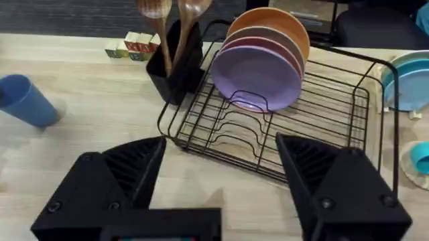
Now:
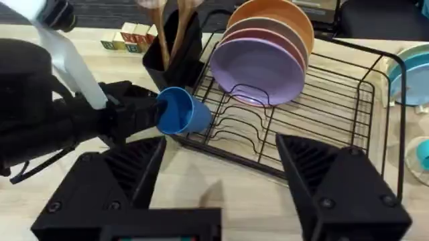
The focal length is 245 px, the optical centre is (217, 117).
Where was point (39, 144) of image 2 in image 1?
moved
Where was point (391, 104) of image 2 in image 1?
[386, 109]
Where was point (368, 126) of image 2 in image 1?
[364, 130]
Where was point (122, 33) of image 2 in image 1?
[125, 42]
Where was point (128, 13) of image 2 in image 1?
[130, 23]
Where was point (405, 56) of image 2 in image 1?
[398, 63]
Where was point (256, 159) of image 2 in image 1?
[256, 162]
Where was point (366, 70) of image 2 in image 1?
[360, 77]
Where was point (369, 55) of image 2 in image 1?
[363, 62]
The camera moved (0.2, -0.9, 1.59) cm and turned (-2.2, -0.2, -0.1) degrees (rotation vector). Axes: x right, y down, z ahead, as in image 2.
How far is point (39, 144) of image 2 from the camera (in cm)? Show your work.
Same point in image 1: it moved, so can't triangulate
Depth ≈ 26.3 cm
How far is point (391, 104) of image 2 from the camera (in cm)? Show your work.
Same point in image 1: (386, 109)
Lens distortion: small
Corrected for the turn = (386, 109) rotated by (2.2, 0.2, 0.1) degrees = (388, 100)
Shift in y = 100 − 104 = -4 px, too small to triangulate
Depth ≈ 51.8 cm
